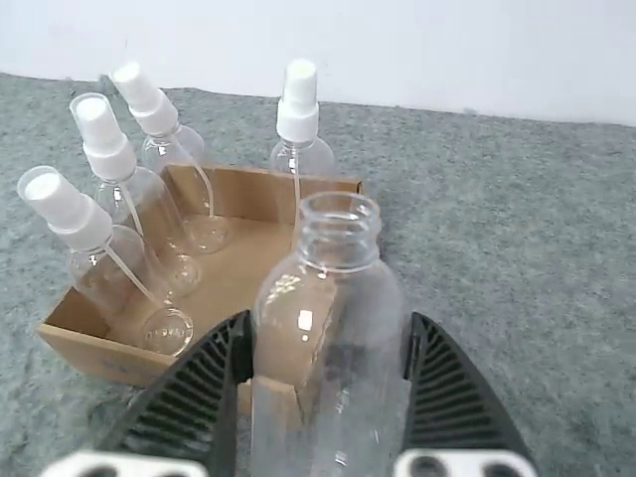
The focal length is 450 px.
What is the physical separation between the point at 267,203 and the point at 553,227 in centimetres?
21.9

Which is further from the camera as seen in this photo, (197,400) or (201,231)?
(201,231)

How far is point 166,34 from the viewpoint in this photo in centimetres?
51.5

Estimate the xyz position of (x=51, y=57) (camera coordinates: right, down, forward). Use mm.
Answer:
(-360, -238, 584)

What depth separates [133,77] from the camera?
0.241 meters

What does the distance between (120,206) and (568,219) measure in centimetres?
32.1

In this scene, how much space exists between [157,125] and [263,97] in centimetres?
28.8

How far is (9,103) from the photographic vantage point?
537 millimetres

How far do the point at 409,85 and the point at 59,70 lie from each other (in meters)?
0.460

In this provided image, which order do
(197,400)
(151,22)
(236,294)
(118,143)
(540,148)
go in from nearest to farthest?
(197,400), (118,143), (236,294), (540,148), (151,22)

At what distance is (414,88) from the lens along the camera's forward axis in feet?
1.570

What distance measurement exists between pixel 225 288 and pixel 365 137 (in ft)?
0.656

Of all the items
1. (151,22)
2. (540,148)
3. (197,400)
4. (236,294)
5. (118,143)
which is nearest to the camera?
(197,400)

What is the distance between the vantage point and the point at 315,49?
18.75 inches

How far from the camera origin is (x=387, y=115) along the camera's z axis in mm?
442

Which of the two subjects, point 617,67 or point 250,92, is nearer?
point 617,67

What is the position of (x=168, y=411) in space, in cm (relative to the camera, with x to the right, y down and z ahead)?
(-3.2, 3.4, 8.9)

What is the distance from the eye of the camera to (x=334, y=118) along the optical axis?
448mm

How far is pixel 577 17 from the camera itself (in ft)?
1.310

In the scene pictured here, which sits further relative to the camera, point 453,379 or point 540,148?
point 540,148

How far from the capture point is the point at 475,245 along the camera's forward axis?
0.330m

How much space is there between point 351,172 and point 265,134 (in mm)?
138

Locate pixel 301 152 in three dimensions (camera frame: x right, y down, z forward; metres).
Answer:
(-0.015, -0.051, 0.263)
